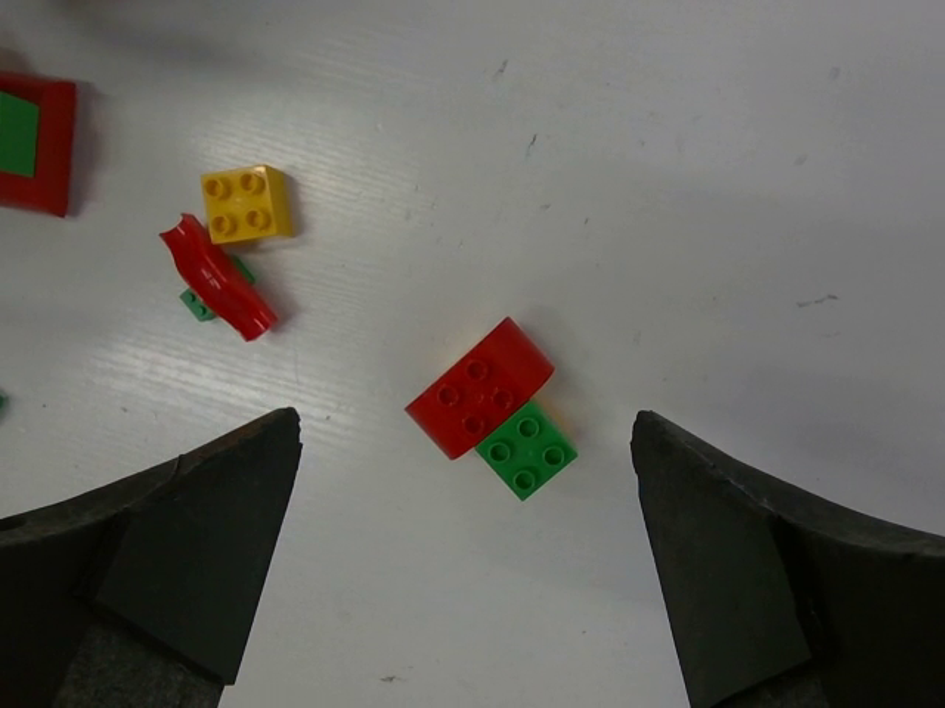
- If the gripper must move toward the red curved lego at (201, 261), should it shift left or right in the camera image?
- Left
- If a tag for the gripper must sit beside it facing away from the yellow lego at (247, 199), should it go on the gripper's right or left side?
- Right
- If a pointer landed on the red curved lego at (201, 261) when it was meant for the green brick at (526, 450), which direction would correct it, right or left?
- Right
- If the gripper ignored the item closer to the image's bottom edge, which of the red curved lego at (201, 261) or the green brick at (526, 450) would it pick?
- The red curved lego
